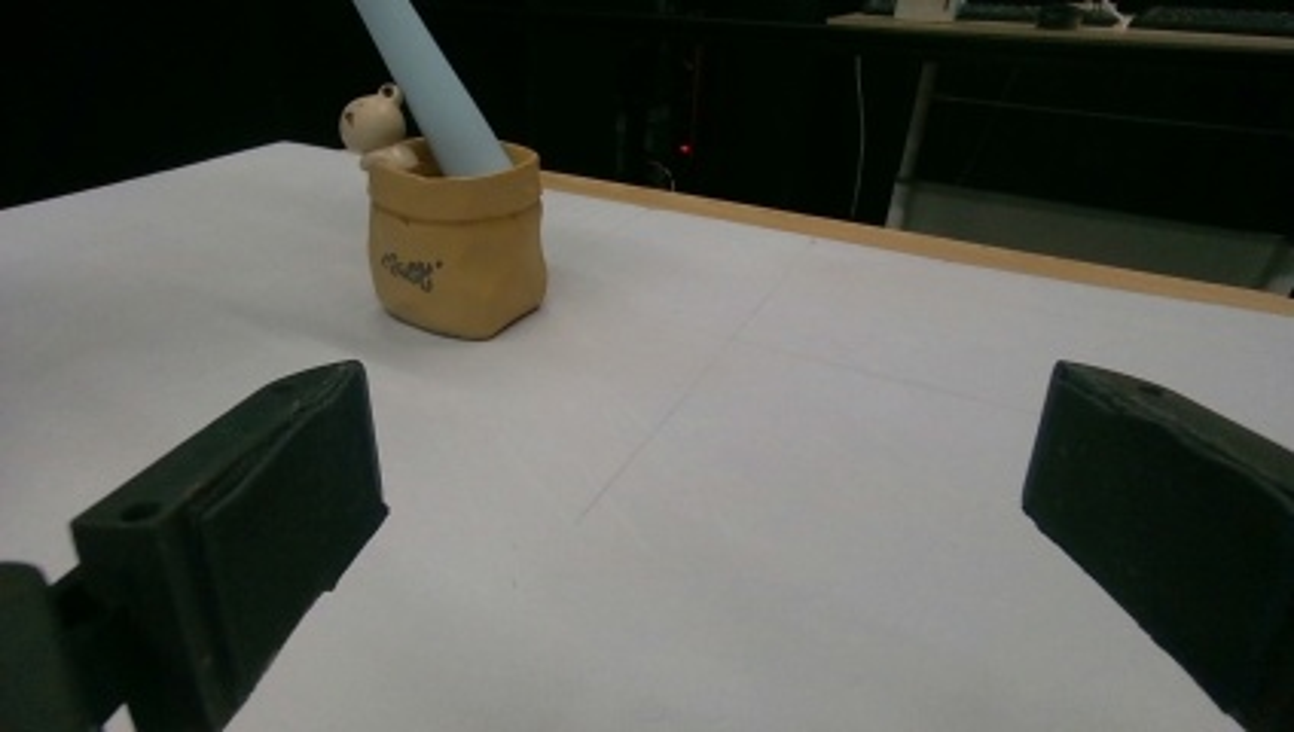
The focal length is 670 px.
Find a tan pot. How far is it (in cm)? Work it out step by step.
Pixel: (456, 251)
Opposite edges: (370, 237), (538, 237)
Size in pixels = 538 - 370 = 168 px
Actual size ≈ 7.6 cm
Depth = focal length × actual size / size in pixels = 670 × 7.6 / 168 = 30.3 cm
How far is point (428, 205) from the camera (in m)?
0.276
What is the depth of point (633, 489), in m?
0.226
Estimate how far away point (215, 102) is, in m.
1.198
